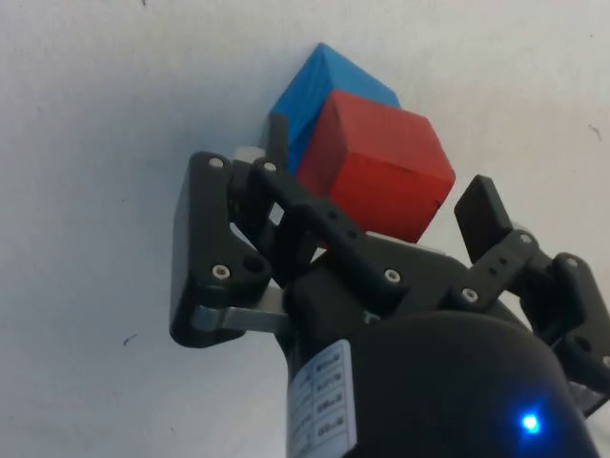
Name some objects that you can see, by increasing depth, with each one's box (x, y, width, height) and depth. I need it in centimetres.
1. red cube: [297, 91, 158, 151]; 20.8 cm
2. blue cube: [272, 43, 128, 131]; 26.8 cm

